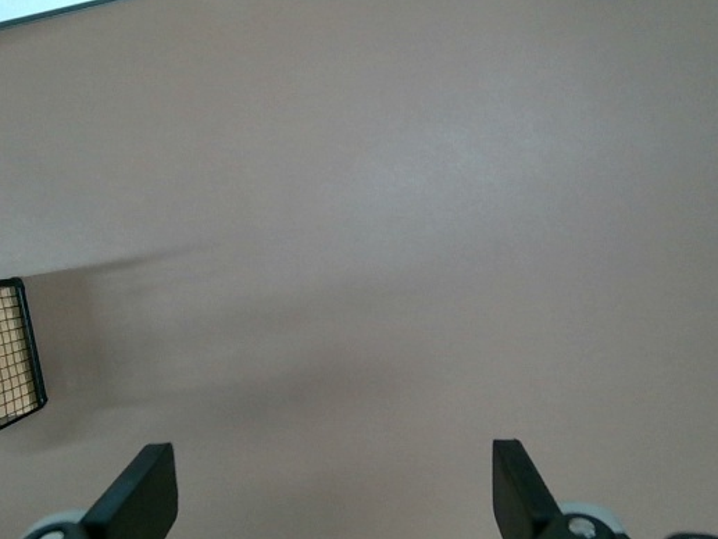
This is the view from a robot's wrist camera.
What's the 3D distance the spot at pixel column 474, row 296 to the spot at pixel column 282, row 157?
10.8 inches

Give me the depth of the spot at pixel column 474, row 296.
24.4 inches

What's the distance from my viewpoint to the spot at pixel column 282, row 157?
24.5 inches

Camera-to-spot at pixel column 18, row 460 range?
26.3 inches

